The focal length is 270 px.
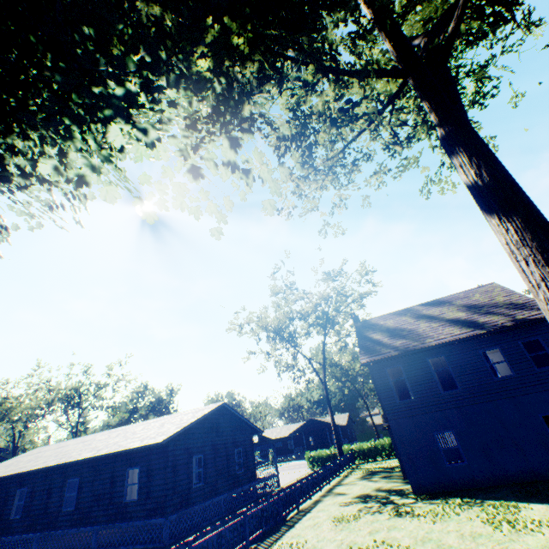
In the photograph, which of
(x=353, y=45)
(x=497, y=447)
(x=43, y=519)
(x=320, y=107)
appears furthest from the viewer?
(x=43, y=519)

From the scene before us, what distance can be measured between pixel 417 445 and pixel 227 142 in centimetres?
1781

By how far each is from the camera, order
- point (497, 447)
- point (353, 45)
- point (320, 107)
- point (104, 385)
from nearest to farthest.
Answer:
point (353, 45) < point (320, 107) < point (497, 447) < point (104, 385)

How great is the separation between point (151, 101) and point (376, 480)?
1012 inches

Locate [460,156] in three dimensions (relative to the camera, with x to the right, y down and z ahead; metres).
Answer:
(2.62, -1.66, 3.87)

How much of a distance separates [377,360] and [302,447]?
51803 millimetres

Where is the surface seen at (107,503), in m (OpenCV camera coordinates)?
(-9.64, 13.21, 15.86)

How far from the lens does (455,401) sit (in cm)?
1535

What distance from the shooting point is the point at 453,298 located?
21.5 m

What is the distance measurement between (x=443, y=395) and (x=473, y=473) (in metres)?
3.65

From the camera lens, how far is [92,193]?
13094 mm

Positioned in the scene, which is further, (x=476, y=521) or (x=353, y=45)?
(x=476, y=521)

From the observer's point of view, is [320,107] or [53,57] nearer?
[320,107]

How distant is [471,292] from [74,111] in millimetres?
25472

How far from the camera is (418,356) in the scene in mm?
17031

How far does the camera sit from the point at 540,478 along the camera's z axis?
12.9 metres

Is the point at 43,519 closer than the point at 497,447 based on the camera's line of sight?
No

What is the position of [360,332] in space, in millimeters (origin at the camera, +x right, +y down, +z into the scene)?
(7003, 4703, 22297)

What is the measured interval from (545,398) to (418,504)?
8469mm

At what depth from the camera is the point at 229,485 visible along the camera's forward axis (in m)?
19.2

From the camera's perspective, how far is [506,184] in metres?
3.35

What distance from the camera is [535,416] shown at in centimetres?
1383

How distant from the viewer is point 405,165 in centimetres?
1035
